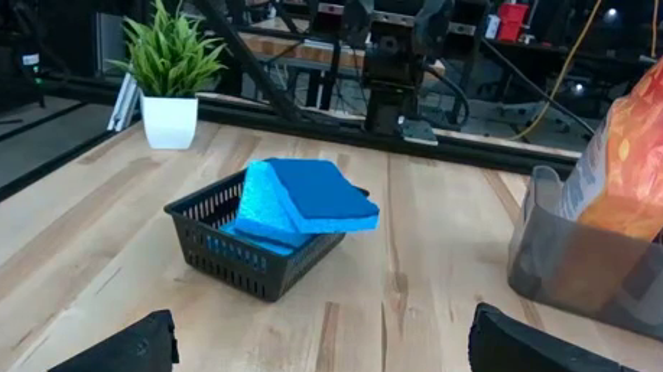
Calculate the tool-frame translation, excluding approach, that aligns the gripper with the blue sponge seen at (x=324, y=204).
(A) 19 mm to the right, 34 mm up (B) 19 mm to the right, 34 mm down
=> B
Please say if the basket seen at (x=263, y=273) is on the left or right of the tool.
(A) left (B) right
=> A
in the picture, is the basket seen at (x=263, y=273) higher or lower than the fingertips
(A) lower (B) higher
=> B
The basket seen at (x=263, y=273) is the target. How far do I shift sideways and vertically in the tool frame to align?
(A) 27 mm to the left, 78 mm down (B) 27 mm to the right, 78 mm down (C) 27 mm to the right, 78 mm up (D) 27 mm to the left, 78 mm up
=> A
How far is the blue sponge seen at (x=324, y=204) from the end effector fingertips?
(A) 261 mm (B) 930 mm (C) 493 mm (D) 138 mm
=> A
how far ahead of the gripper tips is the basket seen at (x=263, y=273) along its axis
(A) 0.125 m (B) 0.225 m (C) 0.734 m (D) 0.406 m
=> B
